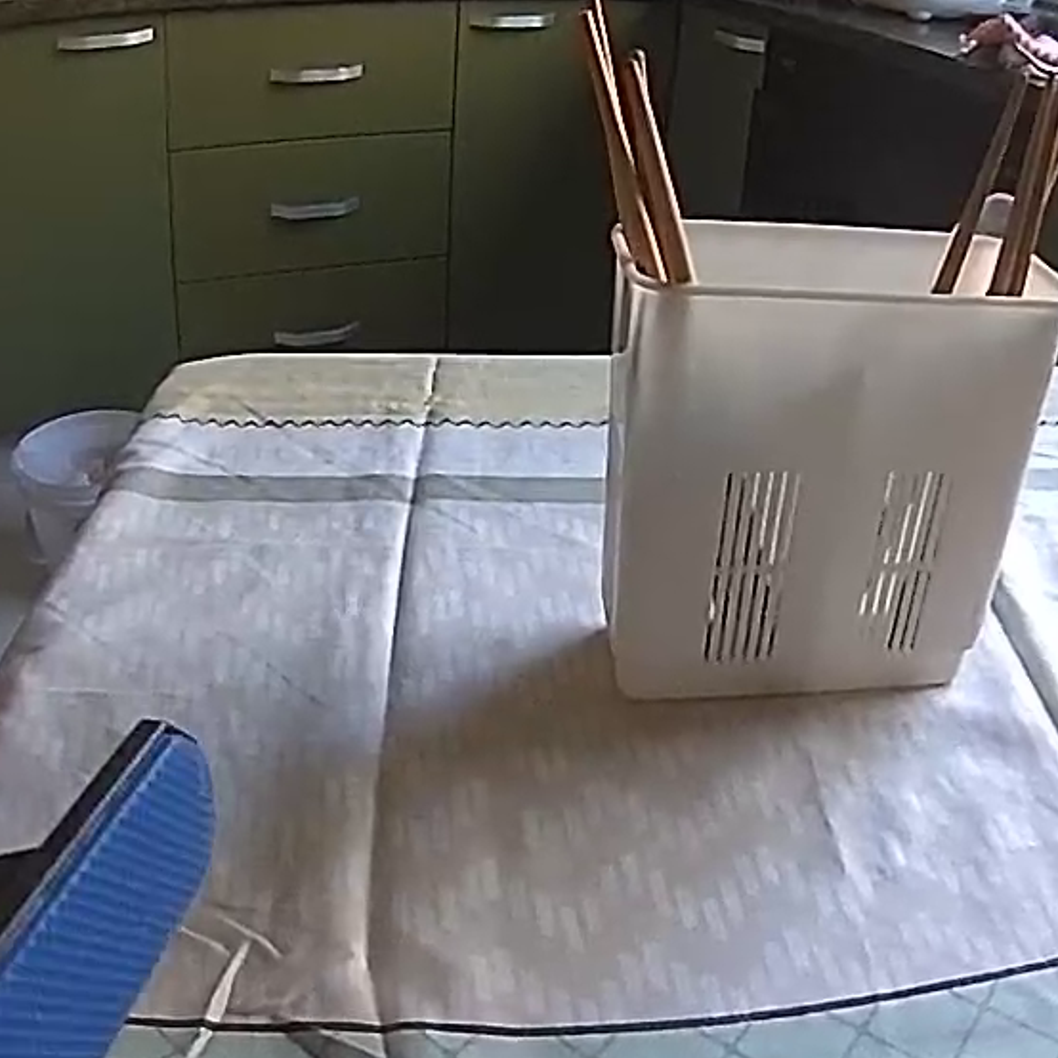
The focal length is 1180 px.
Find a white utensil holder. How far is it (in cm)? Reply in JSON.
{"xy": [820, 461], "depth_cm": 36.6}
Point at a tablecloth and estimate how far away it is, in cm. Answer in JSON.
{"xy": [663, 995], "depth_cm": 29.3}
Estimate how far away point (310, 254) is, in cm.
182.4
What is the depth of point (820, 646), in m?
0.404
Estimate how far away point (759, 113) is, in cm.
177.1
